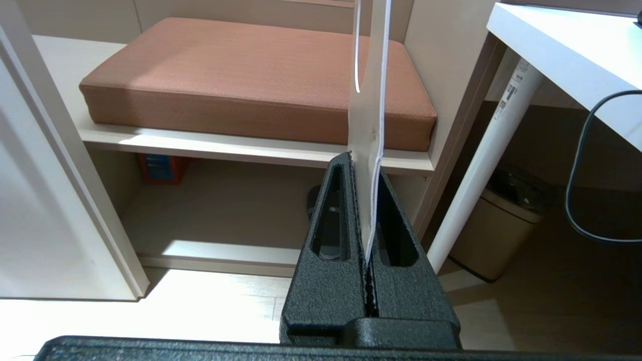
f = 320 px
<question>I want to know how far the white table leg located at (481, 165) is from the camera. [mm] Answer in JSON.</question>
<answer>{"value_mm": 538}</answer>
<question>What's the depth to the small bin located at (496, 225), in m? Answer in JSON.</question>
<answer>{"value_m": 0.841}</answer>
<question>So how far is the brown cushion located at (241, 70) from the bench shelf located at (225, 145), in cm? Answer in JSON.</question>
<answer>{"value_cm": 16.9}</answer>
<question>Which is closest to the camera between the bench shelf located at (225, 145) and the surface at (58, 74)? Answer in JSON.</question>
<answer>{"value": "bench shelf located at (225, 145)"}</answer>
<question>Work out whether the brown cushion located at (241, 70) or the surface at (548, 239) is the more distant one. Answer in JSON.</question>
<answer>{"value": "surface at (548, 239)"}</answer>
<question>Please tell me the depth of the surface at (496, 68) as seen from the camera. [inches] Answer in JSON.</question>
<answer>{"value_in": 19.8}</answer>
